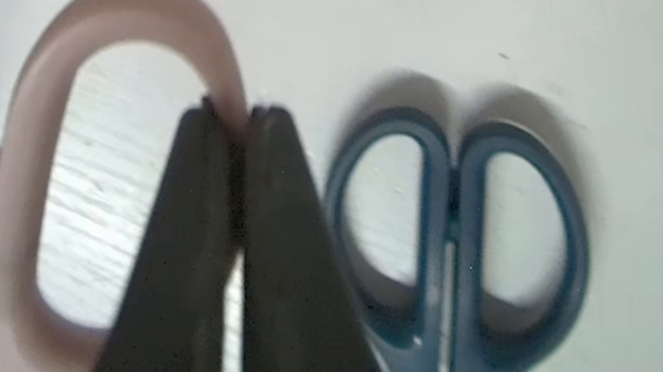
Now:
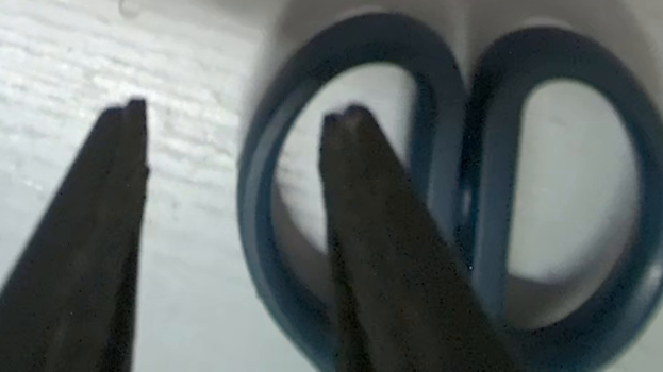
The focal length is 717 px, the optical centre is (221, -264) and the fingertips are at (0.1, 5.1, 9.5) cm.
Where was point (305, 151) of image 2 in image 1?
[360, 194]
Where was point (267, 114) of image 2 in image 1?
[334, 168]
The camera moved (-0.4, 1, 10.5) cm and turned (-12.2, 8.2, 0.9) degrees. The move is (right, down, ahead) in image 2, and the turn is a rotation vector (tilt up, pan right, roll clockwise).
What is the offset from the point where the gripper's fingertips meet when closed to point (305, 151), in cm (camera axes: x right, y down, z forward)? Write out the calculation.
Same point in image 1: (360, 194)
Lens distortion: small, but non-square pixels can throw off triangulation
Depth ~ 11.9 cm
Right of the camera ~ 1.4 cm
Down from the camera ~ 6.4 cm
From the fingertips = (right, down, depth) - fingertips = (1.4, 6.4, 11.9) - (0.1, 5.1, 9.5) = (1.3, 1.3, 2.4) cm
Is that point where the fingertips would close? no
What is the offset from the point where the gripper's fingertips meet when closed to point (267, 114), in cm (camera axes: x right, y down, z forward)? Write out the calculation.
Same point in image 1: (334, 168)
Lens distortion: small, but non-square pixels can throw off triangulation
Depth ~ 11.5 cm
Right of the camera ~ 0.7 cm
Down from the camera ~ 5.7 cm
From the fingertips = (right, down, depth) - fingertips = (0.7, 5.7, 11.5) - (0.1, 5.1, 9.5) = (0.6, 0.6, 2.0) cm
Is that point where the fingertips would close? no
